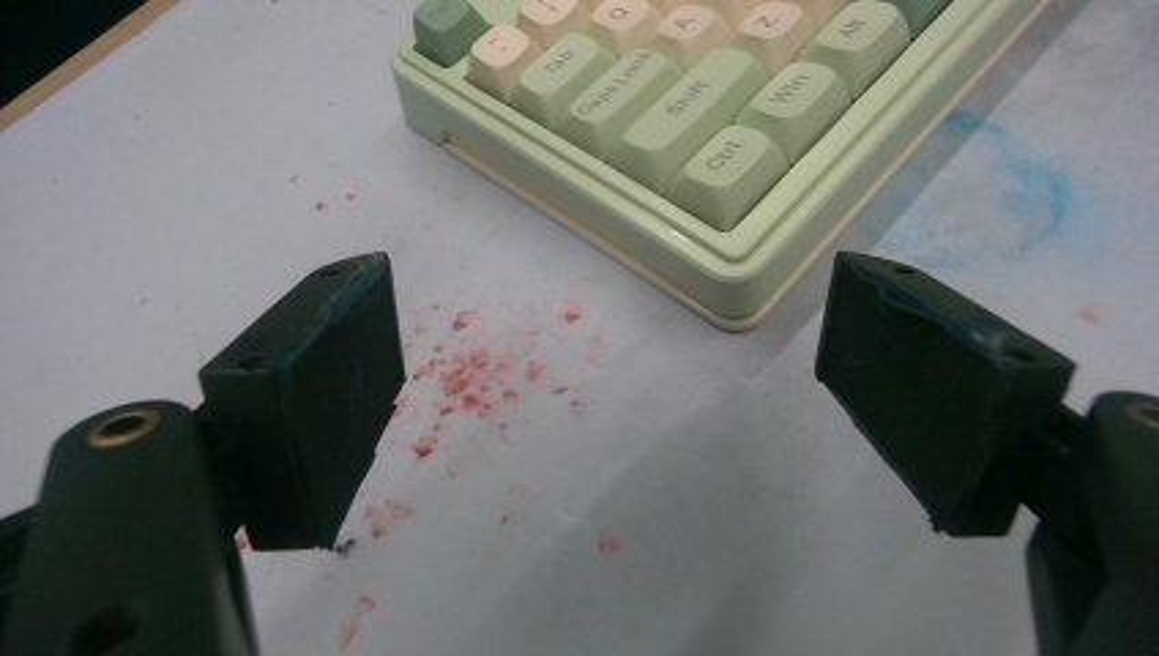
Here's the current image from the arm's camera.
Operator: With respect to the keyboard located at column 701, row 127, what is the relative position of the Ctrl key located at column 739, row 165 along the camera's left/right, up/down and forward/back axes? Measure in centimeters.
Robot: Right by 0.6 cm; down by 1.1 cm; back by 0.9 cm.
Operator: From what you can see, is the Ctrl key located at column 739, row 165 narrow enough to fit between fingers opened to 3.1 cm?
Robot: Yep.
